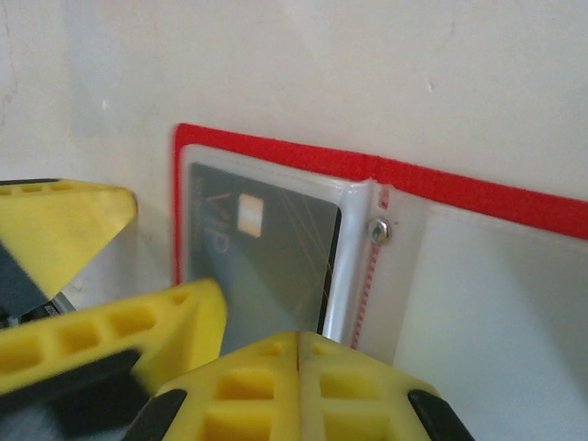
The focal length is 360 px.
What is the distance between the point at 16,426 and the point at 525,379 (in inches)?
3.86

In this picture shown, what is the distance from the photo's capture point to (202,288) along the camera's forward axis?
0.104 m

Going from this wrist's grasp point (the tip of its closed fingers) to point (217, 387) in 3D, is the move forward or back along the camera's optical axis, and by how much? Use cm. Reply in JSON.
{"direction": "back", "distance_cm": 2.6}

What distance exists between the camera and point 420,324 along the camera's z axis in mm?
88

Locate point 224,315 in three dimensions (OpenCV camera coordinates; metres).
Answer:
(-0.021, 0.030, 0.113)

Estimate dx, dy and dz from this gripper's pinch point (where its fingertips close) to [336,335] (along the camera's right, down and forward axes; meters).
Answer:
(0.011, -0.003, 0.003)

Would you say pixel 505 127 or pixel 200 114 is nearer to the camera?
pixel 505 127

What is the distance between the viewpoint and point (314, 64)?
0.097 m

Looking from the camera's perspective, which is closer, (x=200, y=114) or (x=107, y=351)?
(x=107, y=351)

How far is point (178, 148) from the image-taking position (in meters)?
0.146

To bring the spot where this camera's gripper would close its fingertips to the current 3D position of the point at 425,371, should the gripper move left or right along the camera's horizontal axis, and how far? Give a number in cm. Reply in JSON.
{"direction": "right", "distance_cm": 3.2}

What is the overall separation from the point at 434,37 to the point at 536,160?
3.3 centimetres

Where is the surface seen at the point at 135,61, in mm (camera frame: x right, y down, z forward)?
(-69, -70, 157)

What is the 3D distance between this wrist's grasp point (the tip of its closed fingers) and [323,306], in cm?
1.3

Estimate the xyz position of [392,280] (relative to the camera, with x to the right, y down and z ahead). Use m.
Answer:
(0.025, 0.015, 0.091)

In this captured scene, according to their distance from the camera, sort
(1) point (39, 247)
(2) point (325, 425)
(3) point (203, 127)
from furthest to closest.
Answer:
(1) point (39, 247) → (3) point (203, 127) → (2) point (325, 425)

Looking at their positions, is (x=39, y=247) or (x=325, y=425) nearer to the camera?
(x=325, y=425)

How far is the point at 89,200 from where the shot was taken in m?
0.168

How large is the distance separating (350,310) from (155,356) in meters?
0.048

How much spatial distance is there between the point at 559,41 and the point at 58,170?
28.1cm

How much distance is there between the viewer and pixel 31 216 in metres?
0.157

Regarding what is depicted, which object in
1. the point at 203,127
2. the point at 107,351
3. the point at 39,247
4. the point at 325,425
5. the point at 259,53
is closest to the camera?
the point at 325,425

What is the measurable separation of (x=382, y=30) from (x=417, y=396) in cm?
7.8

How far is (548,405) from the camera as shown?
0.073 meters

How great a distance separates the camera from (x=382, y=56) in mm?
85

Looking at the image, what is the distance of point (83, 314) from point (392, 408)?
0.074 meters

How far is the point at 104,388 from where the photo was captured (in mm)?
71
